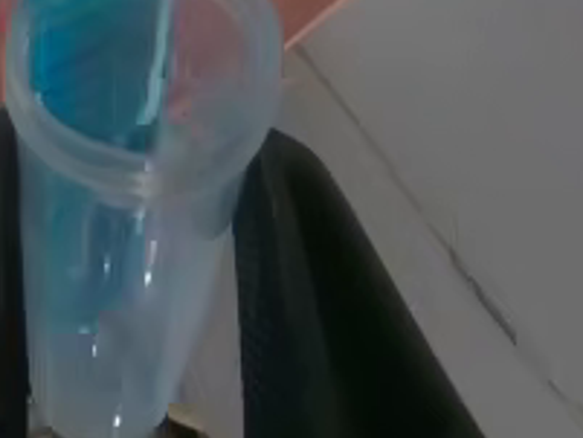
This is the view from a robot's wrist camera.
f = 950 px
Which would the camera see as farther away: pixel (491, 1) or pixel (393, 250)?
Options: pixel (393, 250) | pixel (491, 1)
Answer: pixel (393, 250)
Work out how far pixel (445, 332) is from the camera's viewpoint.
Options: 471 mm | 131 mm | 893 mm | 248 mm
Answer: 471 mm
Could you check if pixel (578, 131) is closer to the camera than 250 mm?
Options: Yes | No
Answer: No
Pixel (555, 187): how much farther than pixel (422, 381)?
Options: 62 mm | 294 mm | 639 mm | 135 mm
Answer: 294 mm
